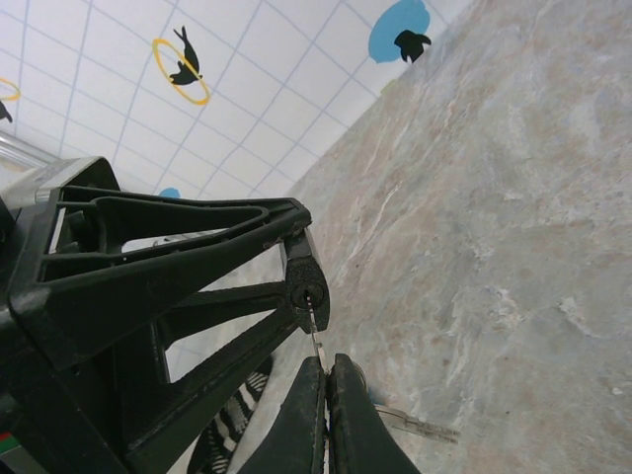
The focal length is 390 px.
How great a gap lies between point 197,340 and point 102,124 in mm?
412

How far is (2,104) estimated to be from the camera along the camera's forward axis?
650 mm

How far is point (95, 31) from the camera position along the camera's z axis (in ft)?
1.768

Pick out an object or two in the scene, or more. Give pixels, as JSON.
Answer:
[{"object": "key", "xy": [316, 341]}]

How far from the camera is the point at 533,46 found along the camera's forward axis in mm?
302

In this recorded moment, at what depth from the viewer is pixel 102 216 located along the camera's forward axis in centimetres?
11.7

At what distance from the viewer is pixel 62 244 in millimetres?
94

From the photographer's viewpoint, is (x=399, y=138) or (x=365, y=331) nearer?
(x=365, y=331)

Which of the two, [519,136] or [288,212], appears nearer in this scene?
[288,212]

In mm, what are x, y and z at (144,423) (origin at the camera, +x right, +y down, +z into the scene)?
(-50, 53, 109)

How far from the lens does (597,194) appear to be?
20.4 centimetres

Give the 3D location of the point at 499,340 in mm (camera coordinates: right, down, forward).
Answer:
(100, 57, 215)

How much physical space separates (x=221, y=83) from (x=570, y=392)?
57.3cm

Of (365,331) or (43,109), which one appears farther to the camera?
(43,109)

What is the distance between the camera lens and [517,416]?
0.617ft

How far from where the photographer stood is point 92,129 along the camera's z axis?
675 millimetres

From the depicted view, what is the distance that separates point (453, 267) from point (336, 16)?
1.259 ft

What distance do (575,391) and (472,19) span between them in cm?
38.3
